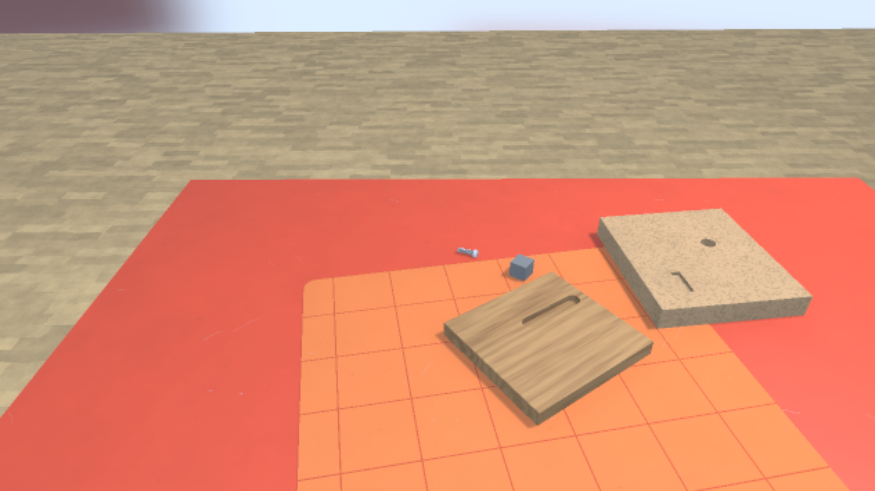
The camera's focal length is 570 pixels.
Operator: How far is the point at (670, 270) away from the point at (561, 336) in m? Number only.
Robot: 0.138
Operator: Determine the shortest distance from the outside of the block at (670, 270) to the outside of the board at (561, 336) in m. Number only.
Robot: 0.029
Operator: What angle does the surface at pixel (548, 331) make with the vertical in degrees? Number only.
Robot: 89
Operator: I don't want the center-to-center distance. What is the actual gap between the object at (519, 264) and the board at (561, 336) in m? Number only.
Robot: 0.015
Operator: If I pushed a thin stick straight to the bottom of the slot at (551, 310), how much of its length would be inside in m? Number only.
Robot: 0.006
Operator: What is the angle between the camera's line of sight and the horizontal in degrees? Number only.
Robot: 34
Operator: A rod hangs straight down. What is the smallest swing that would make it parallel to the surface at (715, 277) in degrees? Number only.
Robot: 90
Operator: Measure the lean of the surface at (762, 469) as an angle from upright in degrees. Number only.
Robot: 90
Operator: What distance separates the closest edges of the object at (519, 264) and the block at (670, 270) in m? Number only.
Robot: 0.086
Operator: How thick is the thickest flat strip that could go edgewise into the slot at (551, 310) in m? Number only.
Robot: 0.012
